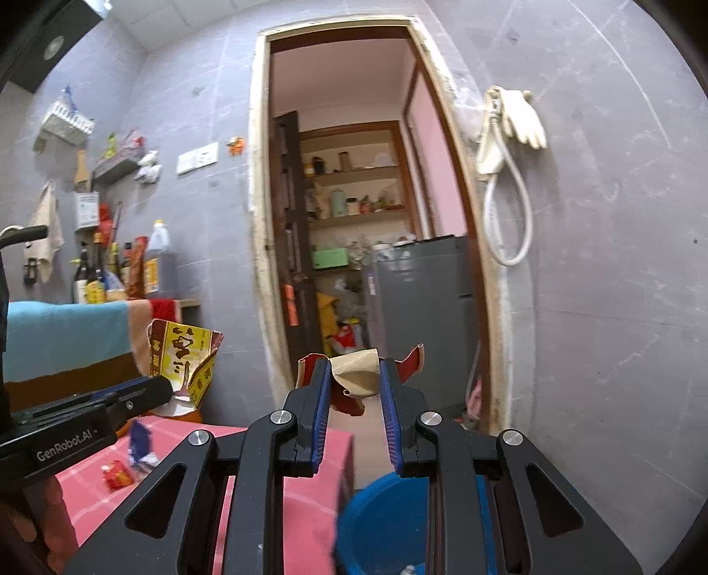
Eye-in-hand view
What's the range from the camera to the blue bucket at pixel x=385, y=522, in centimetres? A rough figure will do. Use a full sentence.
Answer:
In this image, the depth of the blue bucket at pixel x=385, y=522 is roughly 31 cm.
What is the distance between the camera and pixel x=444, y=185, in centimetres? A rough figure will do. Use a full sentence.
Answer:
From the lens, pixel x=444, y=185 is about 148 cm away.
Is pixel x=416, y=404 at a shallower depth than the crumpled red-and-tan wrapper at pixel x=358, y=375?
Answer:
Yes
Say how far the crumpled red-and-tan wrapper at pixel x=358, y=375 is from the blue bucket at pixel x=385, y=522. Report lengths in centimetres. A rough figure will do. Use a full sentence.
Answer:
The distance from the crumpled red-and-tan wrapper at pixel x=358, y=375 to the blue bucket at pixel x=385, y=522 is 38 cm.
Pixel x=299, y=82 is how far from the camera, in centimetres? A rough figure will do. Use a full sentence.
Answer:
The camera is separated from pixel x=299, y=82 by 154 cm.
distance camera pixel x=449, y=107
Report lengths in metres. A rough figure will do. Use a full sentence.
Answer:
Measured from the camera, pixel x=449, y=107 is 0.78 m away.
